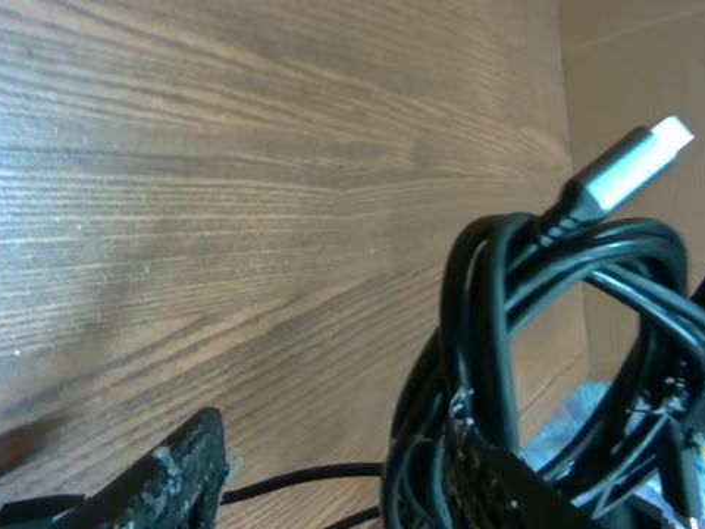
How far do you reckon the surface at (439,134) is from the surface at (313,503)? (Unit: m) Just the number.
0.361
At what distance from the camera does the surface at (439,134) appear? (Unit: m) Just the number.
0.493
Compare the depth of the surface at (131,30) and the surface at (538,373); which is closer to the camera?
surface at (131,30)
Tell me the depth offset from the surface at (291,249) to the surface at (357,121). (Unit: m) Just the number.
0.062
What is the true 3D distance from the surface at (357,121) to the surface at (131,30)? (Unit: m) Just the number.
0.186
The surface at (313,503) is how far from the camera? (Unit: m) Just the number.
0.328
